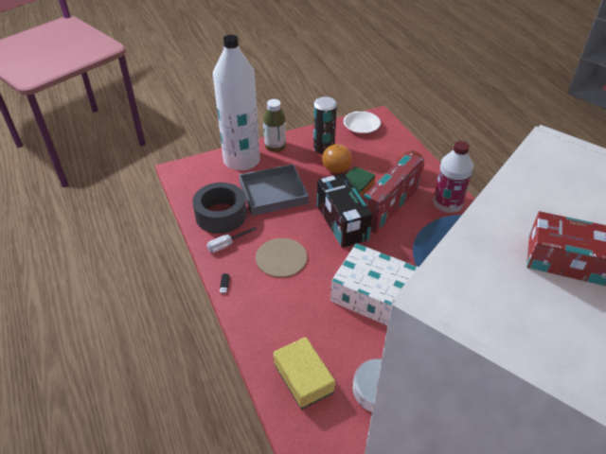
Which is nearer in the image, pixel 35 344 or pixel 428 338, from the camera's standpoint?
pixel 428 338

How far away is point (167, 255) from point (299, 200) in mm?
960

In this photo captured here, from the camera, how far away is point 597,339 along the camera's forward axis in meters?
0.51

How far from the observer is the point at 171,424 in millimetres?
1624

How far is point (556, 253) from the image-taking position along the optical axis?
21.49 inches

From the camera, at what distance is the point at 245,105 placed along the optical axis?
124.1cm

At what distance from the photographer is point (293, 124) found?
104.33 inches

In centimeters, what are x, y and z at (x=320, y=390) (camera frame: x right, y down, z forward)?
(2.8, 26.0, 91.9)

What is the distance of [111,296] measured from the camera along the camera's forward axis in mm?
1944

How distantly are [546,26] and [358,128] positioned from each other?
2.43 metres

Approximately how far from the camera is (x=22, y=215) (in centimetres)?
222.2

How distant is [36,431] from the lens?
1607mm

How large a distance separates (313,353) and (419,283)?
1.456 feet

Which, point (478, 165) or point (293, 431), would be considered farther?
point (478, 165)

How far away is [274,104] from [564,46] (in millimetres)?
2483

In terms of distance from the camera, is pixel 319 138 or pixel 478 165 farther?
pixel 478 165

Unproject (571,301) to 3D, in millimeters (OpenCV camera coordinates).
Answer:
(252, 70, 542)
